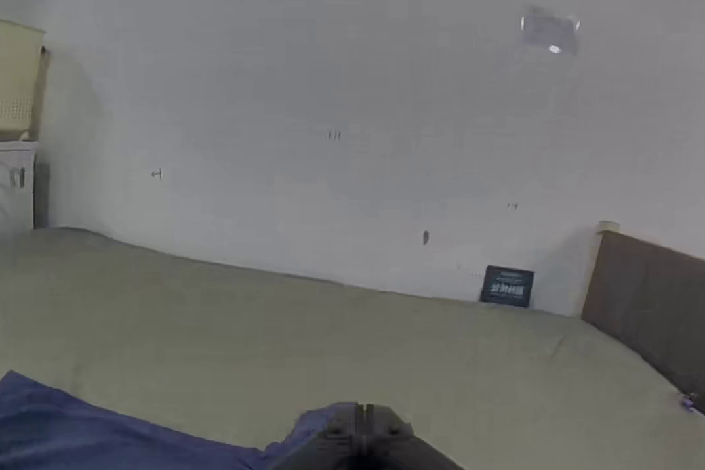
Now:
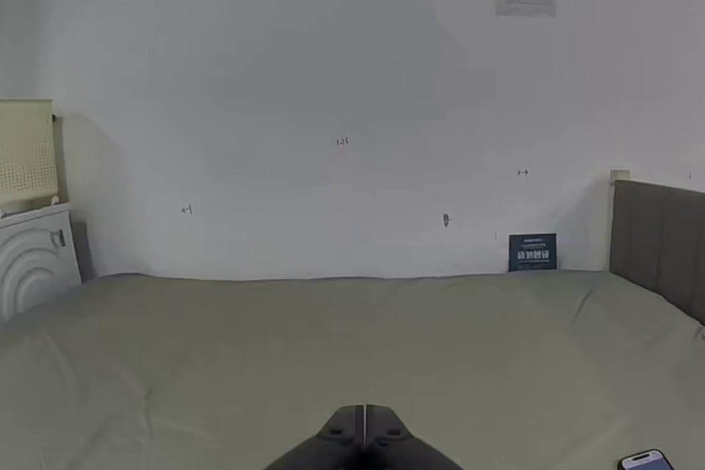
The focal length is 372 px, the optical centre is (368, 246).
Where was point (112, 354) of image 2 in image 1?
[48, 314]
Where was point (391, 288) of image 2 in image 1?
[358, 298]
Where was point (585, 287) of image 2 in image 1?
[559, 331]
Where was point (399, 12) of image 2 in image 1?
[422, 17]
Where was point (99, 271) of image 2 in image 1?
[54, 221]
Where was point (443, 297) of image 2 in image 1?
[412, 317]
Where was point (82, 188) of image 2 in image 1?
[54, 129]
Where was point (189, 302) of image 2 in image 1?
[141, 272]
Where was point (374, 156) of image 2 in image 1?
[365, 158]
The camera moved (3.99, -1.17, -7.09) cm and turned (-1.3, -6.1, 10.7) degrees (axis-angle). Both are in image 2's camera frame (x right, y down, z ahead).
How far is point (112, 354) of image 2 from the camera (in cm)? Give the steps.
Match in image 1: (48, 314)
Lens distortion: too large to triangulate
Estimated depth ≈ 71.3 cm
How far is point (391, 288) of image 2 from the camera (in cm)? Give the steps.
Match in image 1: (358, 298)
Lens distortion: small
With the camera's turn undone = (358, 298) rotated by (1.3, 6.1, -10.7) degrees = (406, 287)
Shift in x = 406 - 391 = 15 px
Pixels from centre = 406 - 368 = 38 px
Depth = (focal length × move right - pixels from centre × move ahead) / shift = (372 × 3.99 - 38 × (-7.09)) / 15 = (1484.28 - (-269.42)) / 15 = 1753.7 / 15 = 116.9 cm
